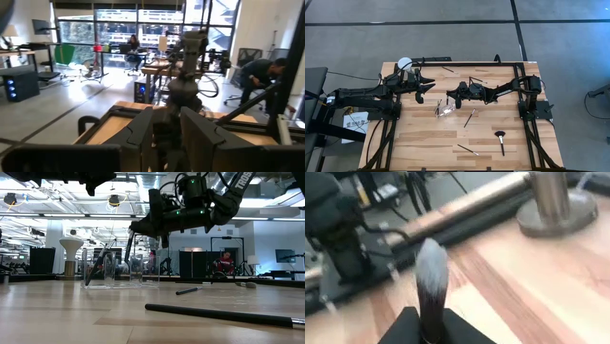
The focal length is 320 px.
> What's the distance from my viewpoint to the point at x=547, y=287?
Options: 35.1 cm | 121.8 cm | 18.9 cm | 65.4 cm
35.1 cm
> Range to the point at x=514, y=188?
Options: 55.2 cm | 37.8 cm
55.2 cm
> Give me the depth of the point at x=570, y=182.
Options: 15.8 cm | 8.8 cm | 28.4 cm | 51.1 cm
51.1 cm
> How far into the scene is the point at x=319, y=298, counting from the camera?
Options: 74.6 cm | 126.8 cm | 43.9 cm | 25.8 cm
43.9 cm
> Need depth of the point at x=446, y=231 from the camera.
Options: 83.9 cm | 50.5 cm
50.5 cm
